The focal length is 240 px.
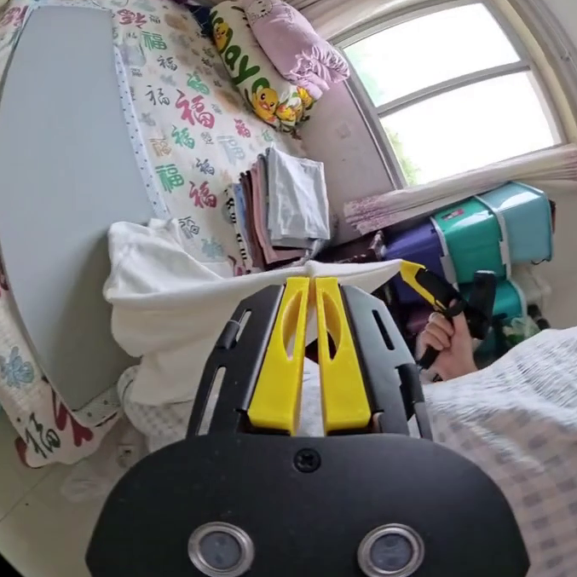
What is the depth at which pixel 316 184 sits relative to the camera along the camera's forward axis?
3.217 ft

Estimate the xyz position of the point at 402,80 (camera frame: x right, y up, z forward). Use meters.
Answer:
(0.865, 1.647, 1.297)

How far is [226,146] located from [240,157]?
0.096m

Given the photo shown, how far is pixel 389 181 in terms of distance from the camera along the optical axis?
1.520 metres

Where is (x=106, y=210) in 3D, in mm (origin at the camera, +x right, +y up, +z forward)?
(-478, 191, 501)

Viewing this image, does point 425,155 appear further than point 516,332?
Yes

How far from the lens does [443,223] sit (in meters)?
1.142

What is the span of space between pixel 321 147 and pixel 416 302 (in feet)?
4.386

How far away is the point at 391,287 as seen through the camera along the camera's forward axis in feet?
4.089

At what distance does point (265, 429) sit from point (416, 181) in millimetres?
2074

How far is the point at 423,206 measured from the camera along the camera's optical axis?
1355 millimetres

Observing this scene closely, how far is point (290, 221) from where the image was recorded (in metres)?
0.875

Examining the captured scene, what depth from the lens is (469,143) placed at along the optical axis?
4.221ft

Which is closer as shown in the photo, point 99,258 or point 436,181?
point 99,258

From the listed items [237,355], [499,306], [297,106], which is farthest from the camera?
[297,106]

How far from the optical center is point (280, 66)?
92.8cm

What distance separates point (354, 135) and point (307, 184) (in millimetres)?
963

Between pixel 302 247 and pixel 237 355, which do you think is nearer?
pixel 237 355

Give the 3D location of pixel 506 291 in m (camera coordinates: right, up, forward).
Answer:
(1.201, -0.039, 0.975)

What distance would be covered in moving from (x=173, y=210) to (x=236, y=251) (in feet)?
0.927

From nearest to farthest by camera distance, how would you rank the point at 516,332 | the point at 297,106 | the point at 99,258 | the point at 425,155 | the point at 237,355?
the point at 237,355
the point at 99,258
the point at 516,332
the point at 297,106
the point at 425,155

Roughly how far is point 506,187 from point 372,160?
3.169 ft

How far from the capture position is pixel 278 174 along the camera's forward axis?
83.5 cm
